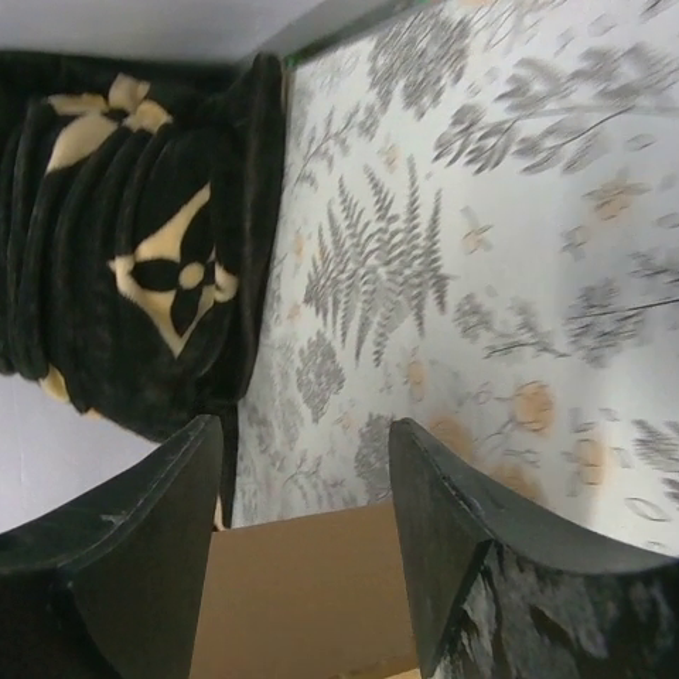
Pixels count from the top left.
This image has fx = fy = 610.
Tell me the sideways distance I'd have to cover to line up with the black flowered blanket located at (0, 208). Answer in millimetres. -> 247 mm to the left
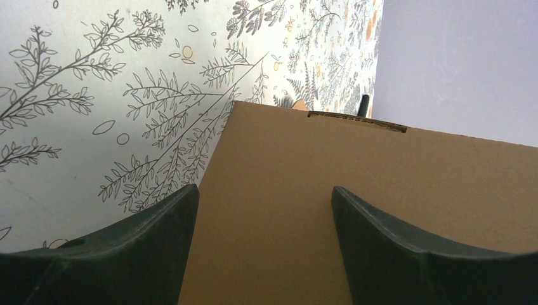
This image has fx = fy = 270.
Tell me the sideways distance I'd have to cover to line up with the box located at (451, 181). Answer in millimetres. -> 88 mm to the right
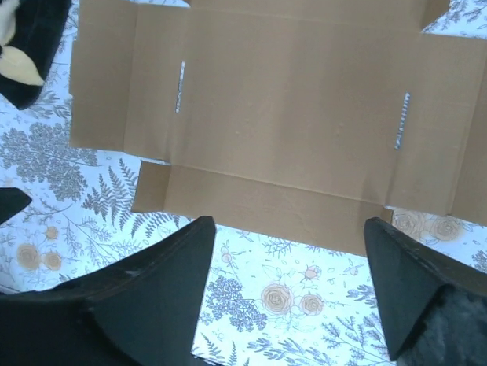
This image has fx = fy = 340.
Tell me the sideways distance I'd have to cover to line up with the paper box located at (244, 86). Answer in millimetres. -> 52 mm to the left
